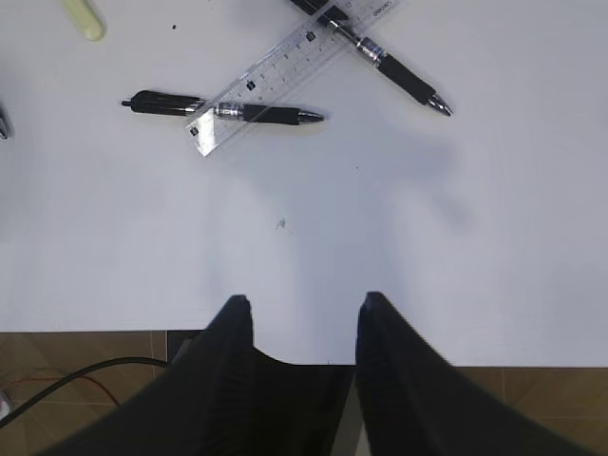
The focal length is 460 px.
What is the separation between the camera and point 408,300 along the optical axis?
0.986ft

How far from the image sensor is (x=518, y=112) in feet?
0.923

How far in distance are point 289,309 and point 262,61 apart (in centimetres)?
16.7

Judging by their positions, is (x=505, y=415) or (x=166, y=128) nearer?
(x=505, y=415)

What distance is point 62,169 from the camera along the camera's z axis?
35.7 centimetres

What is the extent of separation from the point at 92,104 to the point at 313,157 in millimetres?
173

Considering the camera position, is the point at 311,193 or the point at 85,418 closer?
the point at 311,193

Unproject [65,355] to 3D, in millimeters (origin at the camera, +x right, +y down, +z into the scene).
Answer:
(-627, 378, 1223)

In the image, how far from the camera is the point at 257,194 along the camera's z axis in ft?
1.054

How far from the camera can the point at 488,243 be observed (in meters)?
0.288

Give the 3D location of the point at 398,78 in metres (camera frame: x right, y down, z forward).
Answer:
(0.057, -0.082, 0.289)

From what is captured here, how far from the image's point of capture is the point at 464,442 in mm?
61

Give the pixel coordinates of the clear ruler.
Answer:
(286, 71)

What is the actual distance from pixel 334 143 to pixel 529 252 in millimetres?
137

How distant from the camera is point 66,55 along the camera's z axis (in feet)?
1.155

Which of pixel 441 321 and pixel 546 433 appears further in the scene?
pixel 441 321

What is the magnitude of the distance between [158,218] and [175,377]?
27.5 cm

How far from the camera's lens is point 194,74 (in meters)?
0.329

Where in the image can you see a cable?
(67, 378)
